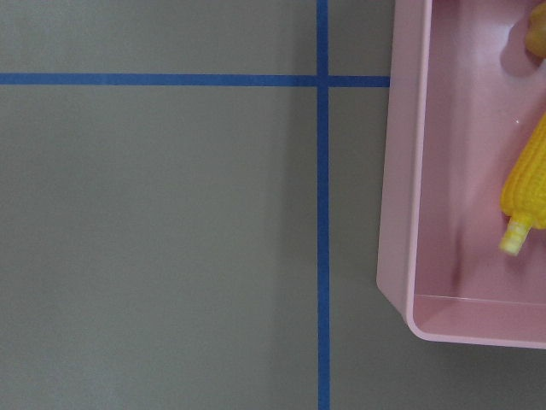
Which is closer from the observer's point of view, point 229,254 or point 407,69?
point 407,69

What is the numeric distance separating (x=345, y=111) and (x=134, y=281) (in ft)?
0.754

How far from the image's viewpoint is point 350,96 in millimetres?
341

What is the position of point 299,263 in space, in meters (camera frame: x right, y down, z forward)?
(0.022, 0.047, 0.335)

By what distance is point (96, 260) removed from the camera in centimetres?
33.3

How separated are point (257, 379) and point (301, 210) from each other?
0.146 metres

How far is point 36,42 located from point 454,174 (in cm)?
37.5

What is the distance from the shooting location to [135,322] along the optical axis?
332 millimetres

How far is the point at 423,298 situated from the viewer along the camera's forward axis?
1.083 ft

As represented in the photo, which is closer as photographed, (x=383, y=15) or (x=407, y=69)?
(x=407, y=69)

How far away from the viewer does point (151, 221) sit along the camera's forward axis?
335 mm

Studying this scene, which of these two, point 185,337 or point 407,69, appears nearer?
point 407,69

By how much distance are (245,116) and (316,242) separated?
123 mm

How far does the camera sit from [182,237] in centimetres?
33.5

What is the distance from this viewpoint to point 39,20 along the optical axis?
0.340 metres

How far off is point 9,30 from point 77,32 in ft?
0.191

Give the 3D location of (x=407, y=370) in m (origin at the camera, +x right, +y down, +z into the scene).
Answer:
(0.113, 0.137, 0.334)

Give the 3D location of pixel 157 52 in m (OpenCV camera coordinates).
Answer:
(-0.100, -0.133, 0.340)

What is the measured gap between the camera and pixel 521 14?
0.343 m

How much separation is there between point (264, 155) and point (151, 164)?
0.096 metres

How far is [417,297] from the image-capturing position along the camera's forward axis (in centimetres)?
33.0
